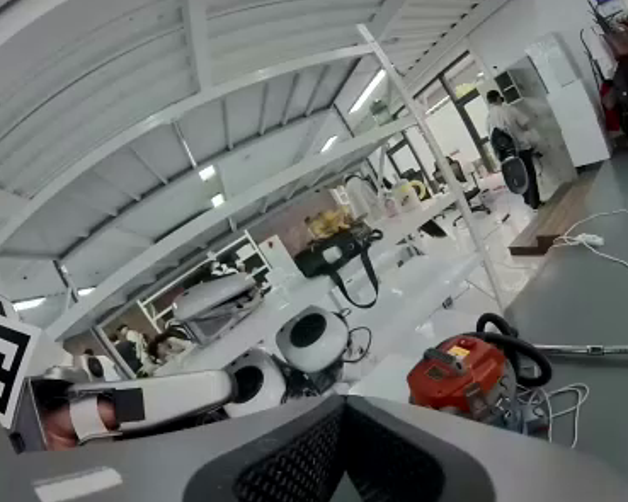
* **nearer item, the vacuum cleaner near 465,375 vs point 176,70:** the vacuum cleaner near 465,375
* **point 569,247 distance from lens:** 1.23m
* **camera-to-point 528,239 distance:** 2.02m
